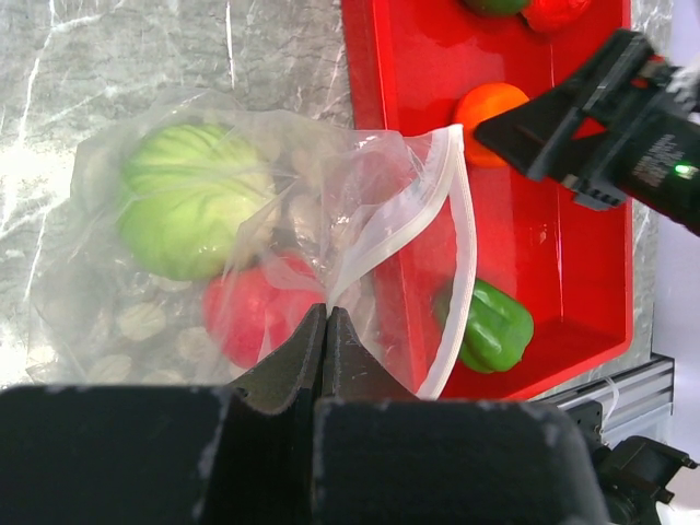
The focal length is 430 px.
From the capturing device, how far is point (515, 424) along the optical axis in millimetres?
32

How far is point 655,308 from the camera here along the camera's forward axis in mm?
671

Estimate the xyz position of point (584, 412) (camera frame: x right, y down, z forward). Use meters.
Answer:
(0.309, 0.193, 0.554)

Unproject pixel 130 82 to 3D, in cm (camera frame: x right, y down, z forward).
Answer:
(-14.8, -12.4, 28.8)

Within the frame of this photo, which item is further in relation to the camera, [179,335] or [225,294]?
[179,335]

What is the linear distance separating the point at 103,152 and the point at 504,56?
381 mm

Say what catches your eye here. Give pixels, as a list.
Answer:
- zipper [468, 251]

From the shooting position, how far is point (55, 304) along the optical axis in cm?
28.2

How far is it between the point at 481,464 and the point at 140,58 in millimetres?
338

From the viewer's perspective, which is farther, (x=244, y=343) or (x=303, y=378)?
(x=244, y=343)

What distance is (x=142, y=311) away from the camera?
1.006 feet

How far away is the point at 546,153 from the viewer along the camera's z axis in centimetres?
29.4

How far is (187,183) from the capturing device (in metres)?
0.242

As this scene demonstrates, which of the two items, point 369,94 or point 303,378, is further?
point 369,94

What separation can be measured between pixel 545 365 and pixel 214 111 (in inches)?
15.04

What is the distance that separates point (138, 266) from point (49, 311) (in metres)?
0.061

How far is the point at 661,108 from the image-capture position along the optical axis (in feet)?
0.879

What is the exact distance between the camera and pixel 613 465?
0.431 metres
